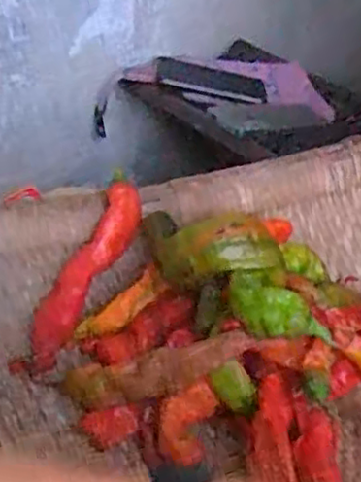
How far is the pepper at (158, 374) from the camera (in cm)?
42.5
